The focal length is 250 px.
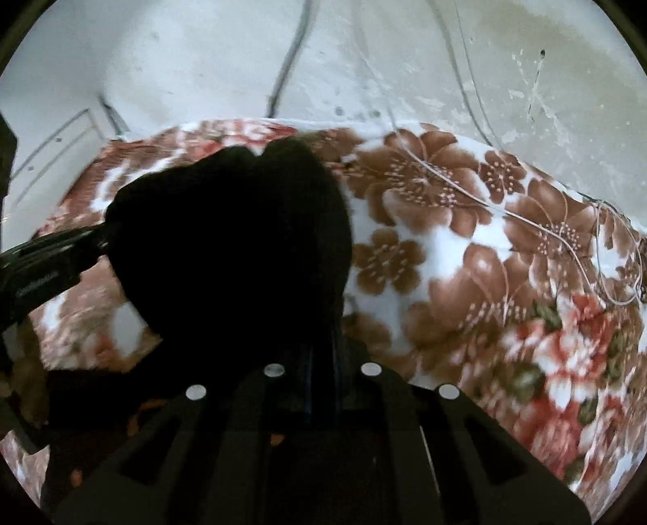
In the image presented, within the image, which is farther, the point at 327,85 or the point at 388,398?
the point at 327,85

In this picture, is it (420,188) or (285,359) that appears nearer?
(285,359)

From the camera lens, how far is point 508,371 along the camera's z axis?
19.1 centimetres

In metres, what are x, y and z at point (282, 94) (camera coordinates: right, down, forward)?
(-0.076, -0.310, 0.378)

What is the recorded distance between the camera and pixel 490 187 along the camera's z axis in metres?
0.281

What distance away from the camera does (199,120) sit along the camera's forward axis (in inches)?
18.66

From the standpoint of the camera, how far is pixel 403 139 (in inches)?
13.29

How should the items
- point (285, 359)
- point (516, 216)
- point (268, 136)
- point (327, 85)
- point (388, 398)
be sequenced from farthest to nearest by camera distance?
point (268, 136), point (327, 85), point (516, 216), point (285, 359), point (388, 398)

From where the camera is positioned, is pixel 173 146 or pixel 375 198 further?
pixel 173 146

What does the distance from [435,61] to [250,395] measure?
1.364 feet

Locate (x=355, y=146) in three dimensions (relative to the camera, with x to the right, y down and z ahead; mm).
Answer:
(50, -183, 361)

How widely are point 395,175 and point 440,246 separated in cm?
12.2

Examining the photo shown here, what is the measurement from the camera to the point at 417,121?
0.329 metres

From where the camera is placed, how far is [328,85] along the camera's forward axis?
0.340m

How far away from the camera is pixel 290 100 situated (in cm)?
38.4

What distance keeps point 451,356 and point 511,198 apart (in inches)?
9.47

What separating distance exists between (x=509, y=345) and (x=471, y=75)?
0.358 metres

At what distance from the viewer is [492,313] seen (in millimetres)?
220

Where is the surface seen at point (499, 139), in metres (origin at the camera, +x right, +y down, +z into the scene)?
(0.276, -0.193, 0.283)

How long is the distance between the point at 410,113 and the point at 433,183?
0.134 m

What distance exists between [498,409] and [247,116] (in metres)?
0.626

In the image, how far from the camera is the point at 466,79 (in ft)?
0.787

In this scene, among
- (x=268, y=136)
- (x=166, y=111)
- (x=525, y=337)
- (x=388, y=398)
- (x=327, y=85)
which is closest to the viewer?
(x=388, y=398)
